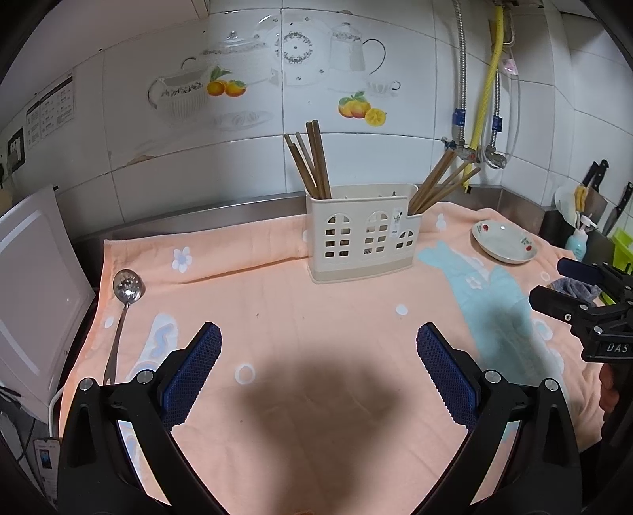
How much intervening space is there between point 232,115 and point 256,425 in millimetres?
430

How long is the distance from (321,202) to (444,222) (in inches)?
14.58

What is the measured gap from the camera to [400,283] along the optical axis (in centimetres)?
39.5

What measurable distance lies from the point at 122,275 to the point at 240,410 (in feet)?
1.06

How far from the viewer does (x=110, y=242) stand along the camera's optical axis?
0.32m

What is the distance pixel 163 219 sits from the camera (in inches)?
14.21

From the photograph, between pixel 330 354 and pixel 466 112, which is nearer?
pixel 330 354

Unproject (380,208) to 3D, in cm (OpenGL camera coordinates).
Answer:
(8.9, 6.9, -34.1)

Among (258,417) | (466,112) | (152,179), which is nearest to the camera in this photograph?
(258,417)

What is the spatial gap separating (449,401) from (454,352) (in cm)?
2.0

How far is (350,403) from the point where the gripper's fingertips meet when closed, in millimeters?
155

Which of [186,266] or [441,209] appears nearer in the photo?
[186,266]

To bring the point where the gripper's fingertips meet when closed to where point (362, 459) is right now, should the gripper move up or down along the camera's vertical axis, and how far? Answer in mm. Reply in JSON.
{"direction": "down", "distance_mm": 156}

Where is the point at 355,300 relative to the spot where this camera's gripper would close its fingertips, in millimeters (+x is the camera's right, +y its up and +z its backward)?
(56, -32, -233)

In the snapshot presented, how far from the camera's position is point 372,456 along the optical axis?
0.17 metres

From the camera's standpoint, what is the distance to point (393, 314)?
1.096 feet

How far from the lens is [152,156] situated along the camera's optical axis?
320mm

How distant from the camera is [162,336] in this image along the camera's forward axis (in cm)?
28.7

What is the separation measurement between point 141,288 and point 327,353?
34.3 centimetres

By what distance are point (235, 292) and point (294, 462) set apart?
0.890 ft

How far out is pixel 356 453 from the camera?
0.568 feet

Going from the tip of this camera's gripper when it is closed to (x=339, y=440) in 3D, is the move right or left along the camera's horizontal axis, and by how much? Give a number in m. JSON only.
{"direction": "right", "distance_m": 0.020}

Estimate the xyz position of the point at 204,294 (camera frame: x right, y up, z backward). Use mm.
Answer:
(-188, -62, -368)

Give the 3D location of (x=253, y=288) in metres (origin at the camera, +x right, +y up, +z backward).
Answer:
(-0.105, -0.052, -0.383)

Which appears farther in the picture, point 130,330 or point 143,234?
point 143,234

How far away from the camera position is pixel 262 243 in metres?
0.41

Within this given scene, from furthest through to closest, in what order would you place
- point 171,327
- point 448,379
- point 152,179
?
point 152,179, point 171,327, point 448,379
